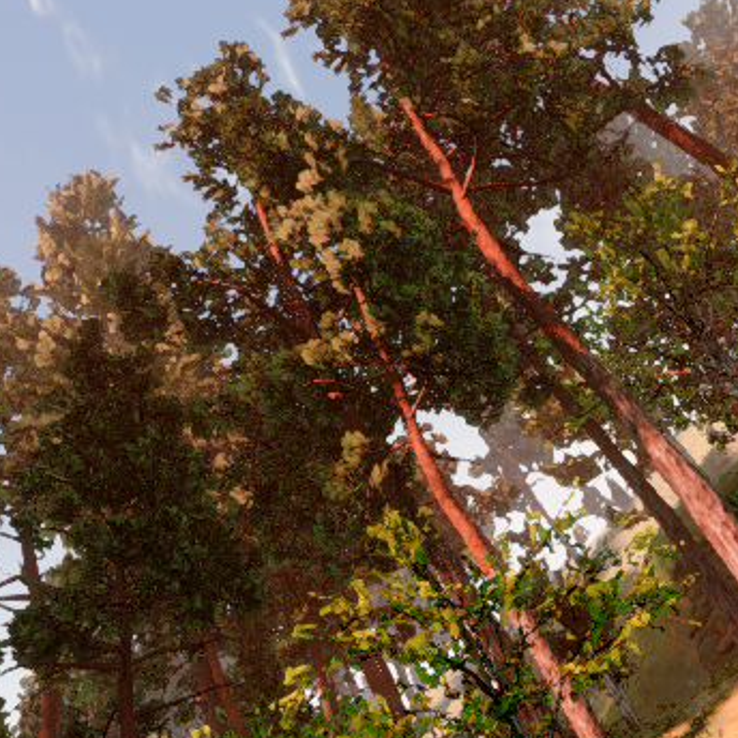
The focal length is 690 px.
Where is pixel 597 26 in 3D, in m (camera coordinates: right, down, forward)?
(10.35, -15.59, 28.13)

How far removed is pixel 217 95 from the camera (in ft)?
111

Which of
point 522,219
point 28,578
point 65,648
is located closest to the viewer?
point 65,648

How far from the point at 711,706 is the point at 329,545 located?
472 inches

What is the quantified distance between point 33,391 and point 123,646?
41.3m

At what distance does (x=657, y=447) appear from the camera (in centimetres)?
2113

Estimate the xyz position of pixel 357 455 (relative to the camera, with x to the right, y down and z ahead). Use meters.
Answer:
(-0.25, 2.43, 21.95)

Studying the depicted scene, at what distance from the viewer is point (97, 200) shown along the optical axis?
244 feet

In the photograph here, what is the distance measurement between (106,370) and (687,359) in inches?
895

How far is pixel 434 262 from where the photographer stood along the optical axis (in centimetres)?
2390

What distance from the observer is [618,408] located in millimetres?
22108

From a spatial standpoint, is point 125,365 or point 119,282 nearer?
point 119,282

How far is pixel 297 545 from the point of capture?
3203cm

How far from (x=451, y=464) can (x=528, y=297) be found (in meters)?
35.8

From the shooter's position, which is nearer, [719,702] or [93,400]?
[719,702]

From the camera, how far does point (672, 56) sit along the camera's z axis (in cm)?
3215

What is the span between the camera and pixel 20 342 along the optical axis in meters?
62.2

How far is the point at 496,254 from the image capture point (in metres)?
26.7

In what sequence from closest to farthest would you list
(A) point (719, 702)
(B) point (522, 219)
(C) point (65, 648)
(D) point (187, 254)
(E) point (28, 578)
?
(A) point (719, 702) → (C) point (65, 648) → (D) point (187, 254) → (B) point (522, 219) → (E) point (28, 578)

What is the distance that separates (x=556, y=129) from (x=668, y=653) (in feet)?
95.0

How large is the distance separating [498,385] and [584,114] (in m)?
12.0

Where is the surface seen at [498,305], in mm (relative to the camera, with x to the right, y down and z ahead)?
(6270, -3195, 32335)

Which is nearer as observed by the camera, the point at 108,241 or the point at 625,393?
the point at 625,393
